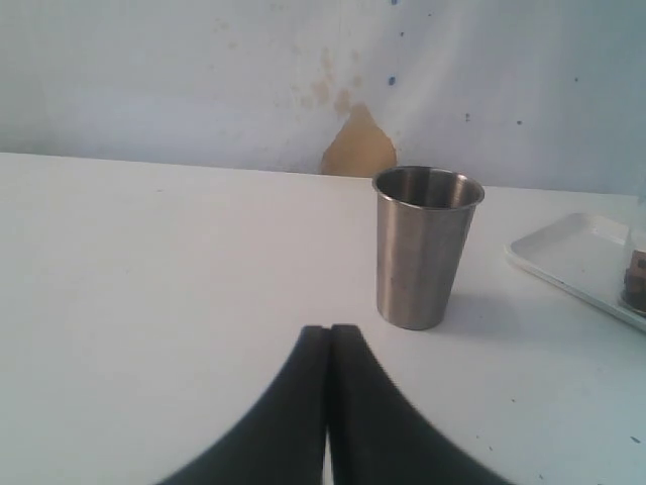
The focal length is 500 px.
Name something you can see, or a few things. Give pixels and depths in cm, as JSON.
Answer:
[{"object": "steel tumbler", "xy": [424, 248], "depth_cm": 36.9}]

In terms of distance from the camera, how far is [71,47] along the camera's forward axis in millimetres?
685

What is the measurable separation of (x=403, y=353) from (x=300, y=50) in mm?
445

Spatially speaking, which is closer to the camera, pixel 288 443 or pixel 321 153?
pixel 288 443

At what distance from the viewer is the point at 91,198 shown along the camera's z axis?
608 millimetres

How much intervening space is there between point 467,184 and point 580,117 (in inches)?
15.60

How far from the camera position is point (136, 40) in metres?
0.676

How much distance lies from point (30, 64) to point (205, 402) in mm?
595

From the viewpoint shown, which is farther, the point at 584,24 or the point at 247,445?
the point at 584,24

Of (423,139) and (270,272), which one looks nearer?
(270,272)

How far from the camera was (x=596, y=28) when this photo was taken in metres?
0.637

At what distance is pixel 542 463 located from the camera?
30.8 centimetres

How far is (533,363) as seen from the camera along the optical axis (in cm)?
38.6

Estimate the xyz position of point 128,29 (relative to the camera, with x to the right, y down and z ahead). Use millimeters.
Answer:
(-257, -254, 669)

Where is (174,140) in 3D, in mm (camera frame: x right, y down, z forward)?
(-220, -118, 744)

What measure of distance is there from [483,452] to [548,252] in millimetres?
291

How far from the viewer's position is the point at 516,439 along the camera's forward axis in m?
0.323

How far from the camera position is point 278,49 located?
2.200ft
